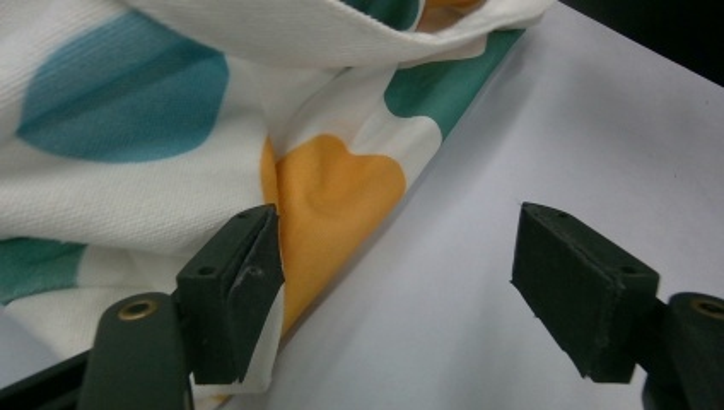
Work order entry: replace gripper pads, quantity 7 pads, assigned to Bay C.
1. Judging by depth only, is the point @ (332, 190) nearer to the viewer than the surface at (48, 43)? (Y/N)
N
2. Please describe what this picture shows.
The picture shows the two dark jaws of a gripper above a pale surface, with a white fabric item bearing blue, green and orange shapes on the left.
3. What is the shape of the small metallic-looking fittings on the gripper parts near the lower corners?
Round and ring-like.
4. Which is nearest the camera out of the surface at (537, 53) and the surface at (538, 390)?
The surface at (538, 390)
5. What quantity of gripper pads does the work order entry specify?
The work order entry specifies 7 pads.
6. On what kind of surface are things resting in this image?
A plain, pale grey-white surface.
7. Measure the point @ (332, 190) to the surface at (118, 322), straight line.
4 inches
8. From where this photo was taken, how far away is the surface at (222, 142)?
5 inches
